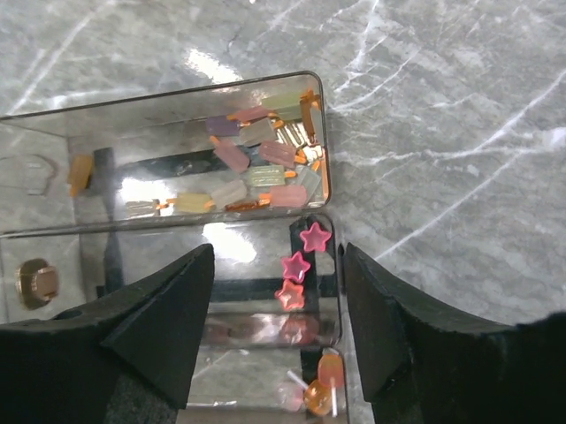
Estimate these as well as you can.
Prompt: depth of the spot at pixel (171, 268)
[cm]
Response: About 11.3 cm from the camera.

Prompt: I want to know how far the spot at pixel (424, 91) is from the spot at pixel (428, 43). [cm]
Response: Looks like 3.2 cm.

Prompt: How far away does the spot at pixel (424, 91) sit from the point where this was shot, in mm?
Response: It's roughly 239 mm from the lens.

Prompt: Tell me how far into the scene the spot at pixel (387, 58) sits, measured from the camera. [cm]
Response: 24.2 cm from the camera.

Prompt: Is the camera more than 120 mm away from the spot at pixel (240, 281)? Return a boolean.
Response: True

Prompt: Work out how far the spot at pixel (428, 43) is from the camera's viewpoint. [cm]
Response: That's 23.7 cm.

